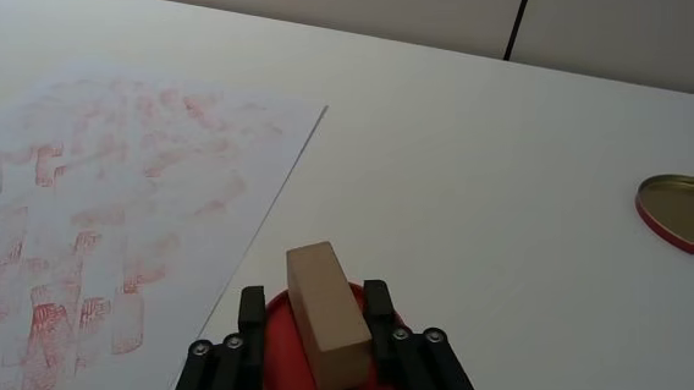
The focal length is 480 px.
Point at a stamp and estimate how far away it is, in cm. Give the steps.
Pixel: (328, 301)
Opposite edges: (305, 246), (352, 387)
Size in pixels = sqrt((352 - 305)**2 + (387 - 246)**2) = 149 px
True size ~ 4.8 cm
Distance = focal length * true size / size in pixels = 480 * 4.8 / 149 = 15.5 cm
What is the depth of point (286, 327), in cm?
17.1
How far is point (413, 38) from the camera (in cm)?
41.7
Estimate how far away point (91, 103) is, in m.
0.32
